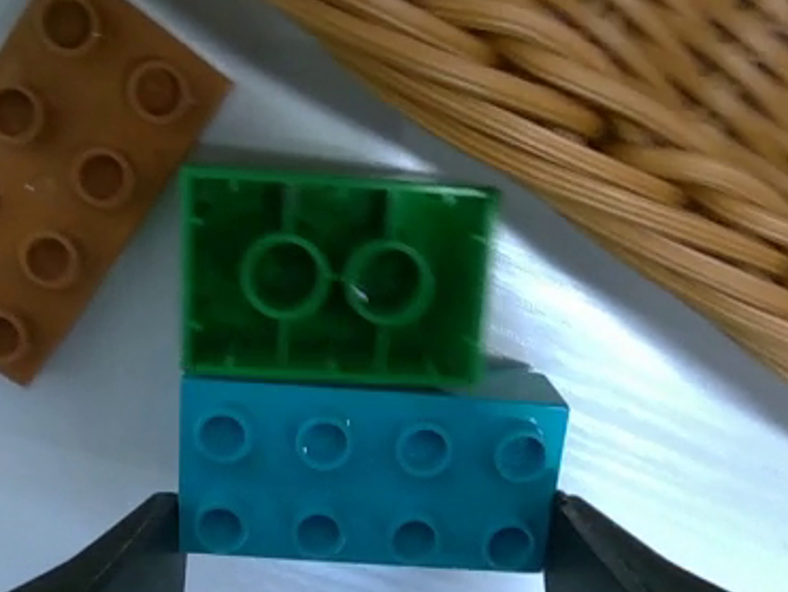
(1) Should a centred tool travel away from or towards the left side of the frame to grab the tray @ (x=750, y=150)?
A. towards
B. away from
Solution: B
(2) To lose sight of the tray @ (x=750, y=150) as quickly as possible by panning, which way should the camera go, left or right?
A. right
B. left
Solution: B
